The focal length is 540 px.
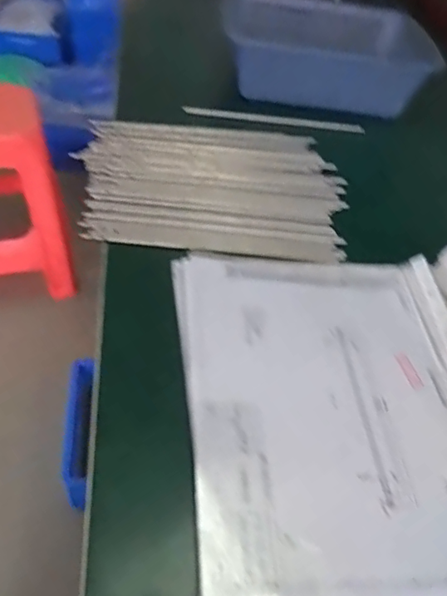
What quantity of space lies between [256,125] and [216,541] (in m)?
0.558

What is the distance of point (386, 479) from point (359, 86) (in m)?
0.579

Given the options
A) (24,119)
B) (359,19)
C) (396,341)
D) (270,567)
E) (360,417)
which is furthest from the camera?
(24,119)

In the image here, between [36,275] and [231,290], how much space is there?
1.004 metres

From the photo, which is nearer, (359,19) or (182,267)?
(182,267)

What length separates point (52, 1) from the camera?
7.635 ft

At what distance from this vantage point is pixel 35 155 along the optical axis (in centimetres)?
120.5

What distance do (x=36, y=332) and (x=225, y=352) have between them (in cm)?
93.7

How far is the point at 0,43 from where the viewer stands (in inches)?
77.10

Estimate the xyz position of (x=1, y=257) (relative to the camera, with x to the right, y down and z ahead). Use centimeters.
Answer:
(-53.2, -9.7, 131.5)

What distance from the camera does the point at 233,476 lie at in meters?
0.356

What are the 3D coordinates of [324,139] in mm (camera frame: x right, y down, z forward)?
(135, -212, 733)

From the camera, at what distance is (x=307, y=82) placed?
766 millimetres

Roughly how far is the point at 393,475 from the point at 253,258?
24.2 cm

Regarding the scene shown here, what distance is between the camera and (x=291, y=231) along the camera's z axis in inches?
22.29

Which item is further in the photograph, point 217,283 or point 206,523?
point 217,283

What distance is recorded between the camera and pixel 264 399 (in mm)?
406

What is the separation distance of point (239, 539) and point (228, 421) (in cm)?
8.5

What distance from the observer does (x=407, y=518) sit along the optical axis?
13.80 inches

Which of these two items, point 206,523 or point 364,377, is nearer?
point 206,523

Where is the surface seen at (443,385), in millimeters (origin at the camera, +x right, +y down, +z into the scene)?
(177, 70, 431)

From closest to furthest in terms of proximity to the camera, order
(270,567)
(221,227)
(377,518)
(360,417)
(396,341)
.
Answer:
1. (270,567)
2. (377,518)
3. (360,417)
4. (396,341)
5. (221,227)

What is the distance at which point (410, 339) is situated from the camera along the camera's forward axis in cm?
46.5
